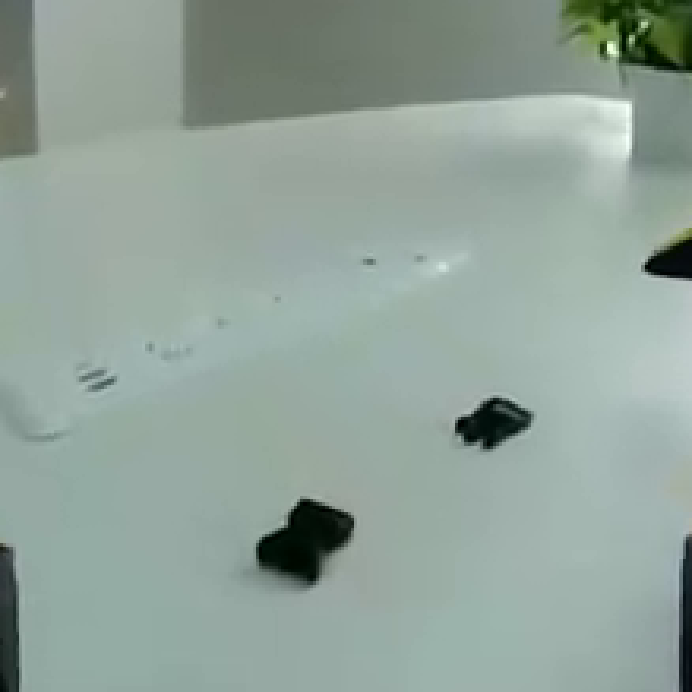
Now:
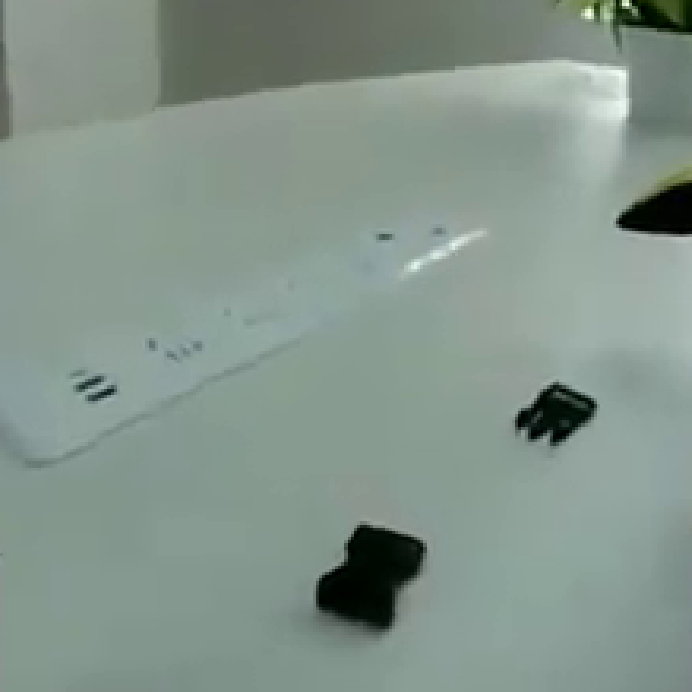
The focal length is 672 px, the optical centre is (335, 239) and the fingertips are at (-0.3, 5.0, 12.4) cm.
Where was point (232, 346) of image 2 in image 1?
[222, 350]
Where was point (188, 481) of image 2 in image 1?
[169, 458]
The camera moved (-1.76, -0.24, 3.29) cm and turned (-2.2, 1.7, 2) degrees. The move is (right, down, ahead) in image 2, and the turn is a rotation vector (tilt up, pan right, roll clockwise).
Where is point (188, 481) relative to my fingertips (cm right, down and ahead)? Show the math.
Same point in image 1: (169, 458)
Lens distortion: noticeable, but triangulation still works here
With the camera's turn undone = (169, 458) rotated by (2.2, -1.7, -2) degrees = (157, 437)
Shift in y = 437 − 481 = -44 px
Pixels from centre = 437 − 239 = 198 px
Depth = (focal length × move down − pixels from centre × move ahead) / shift = (672 × (-0.24) − 198 × 3.29) / (-44) = (-161.28 − 651.42) / (-44) = -812.7 / (-44) = 18.5 cm
Right of the camera ≈ -4.3 cm
Down from the camera ≈ 7.1 cm
Offset = (right, down, depth) − fingertips = (-4.3, 7.1, 18.5) − (-0.3, 5.0, 12.4) = (-4.0, 2.1, 6.1) cm
If I closed now, would that point be between the fingertips? no
